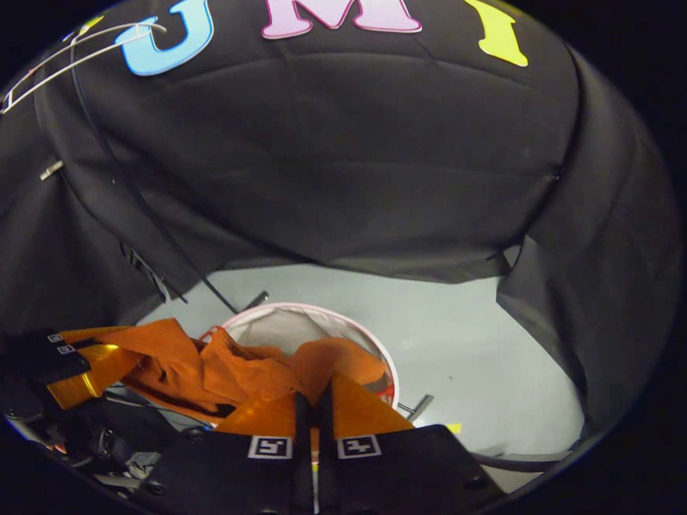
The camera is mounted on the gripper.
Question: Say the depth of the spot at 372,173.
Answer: Around 700 millimetres.

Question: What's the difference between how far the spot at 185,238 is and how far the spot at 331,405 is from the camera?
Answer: Depth difference is 775 millimetres.

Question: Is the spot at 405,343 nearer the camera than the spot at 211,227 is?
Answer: No.

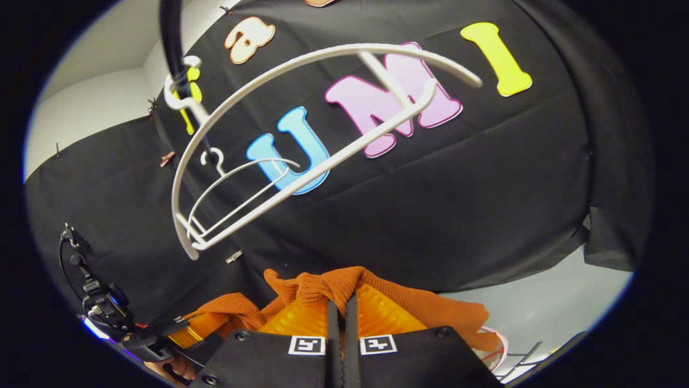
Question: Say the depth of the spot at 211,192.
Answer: Around 907 millimetres.

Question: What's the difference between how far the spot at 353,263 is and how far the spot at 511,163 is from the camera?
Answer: Depth difference is 350 millimetres.

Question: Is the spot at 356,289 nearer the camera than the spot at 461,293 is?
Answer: Yes.

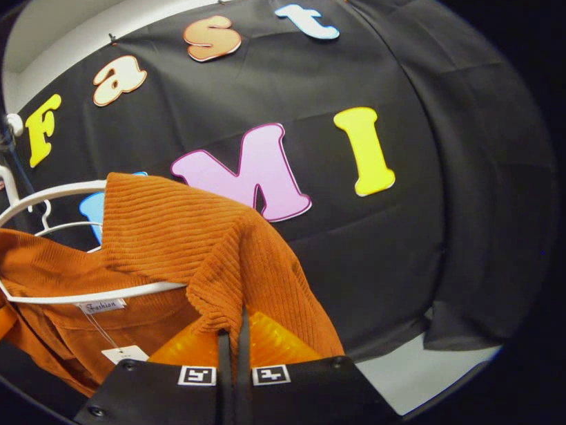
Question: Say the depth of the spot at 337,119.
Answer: Around 660 millimetres.

